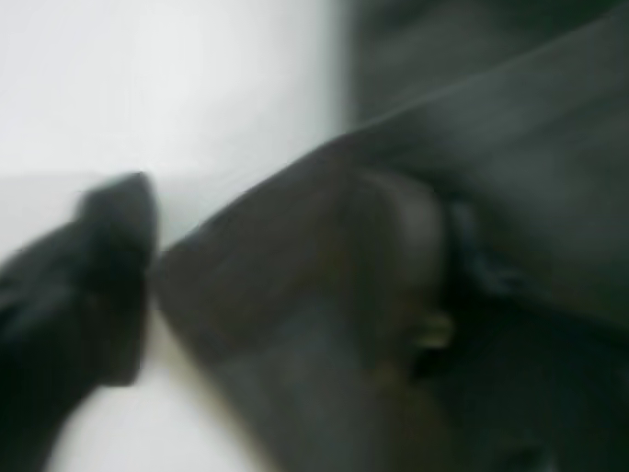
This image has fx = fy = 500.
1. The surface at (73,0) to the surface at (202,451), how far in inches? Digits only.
4.2
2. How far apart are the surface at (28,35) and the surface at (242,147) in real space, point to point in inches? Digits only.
2.0
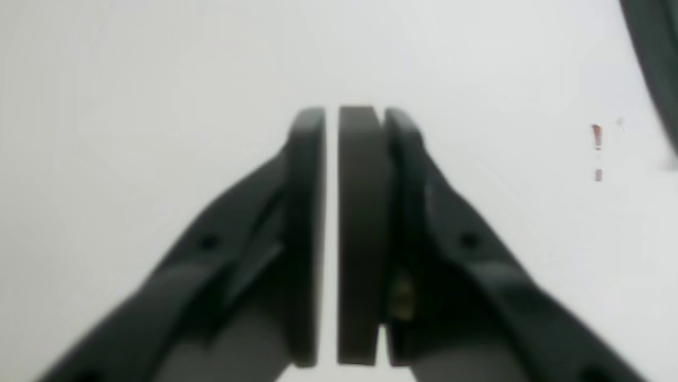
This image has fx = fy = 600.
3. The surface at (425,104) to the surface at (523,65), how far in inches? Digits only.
1.7
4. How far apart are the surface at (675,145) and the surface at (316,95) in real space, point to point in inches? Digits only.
5.8
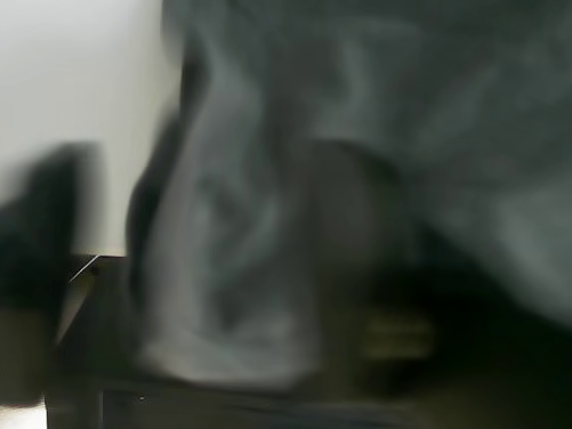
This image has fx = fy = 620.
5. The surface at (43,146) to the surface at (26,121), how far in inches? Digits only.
0.4
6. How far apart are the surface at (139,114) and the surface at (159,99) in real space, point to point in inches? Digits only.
0.3
